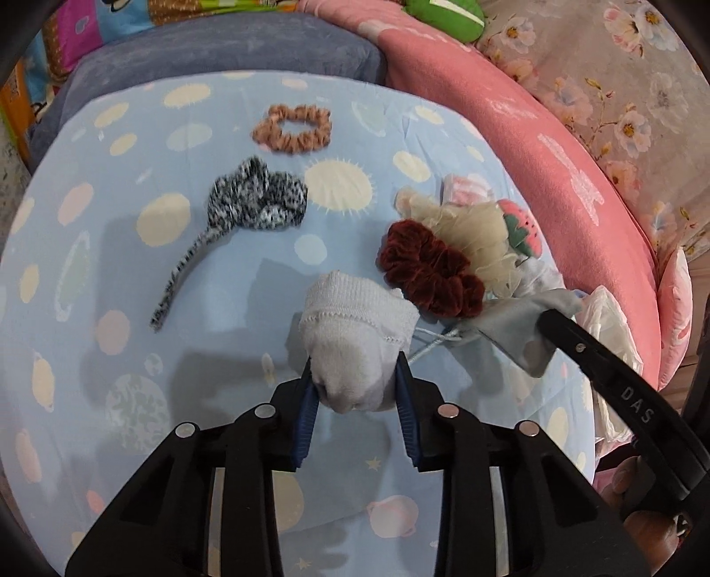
how far is it the spot at <193, 401> to the tan scrunchie @ <293, 129>
I need it in millimeters. Use a full sentence. Don't guess: give none if it isn't shown. Answer: The actual distance between the spot at <193, 401> and the tan scrunchie @ <293, 129> is close to 251 mm.
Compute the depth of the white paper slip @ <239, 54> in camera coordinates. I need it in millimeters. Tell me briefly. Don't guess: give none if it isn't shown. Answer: none
Which of these is closer to the viewer: the spot at <258, 103> or the rolled white sock? Use a full sentence. Don't guess: give none if it isn't shown. Answer: Of the spot at <258, 103> and the rolled white sock, the lower depth value goes to the rolled white sock.
Locate the blue spotted tablecloth with one point. Don't guess: give none if it isn't shown. Answer: <133, 346>
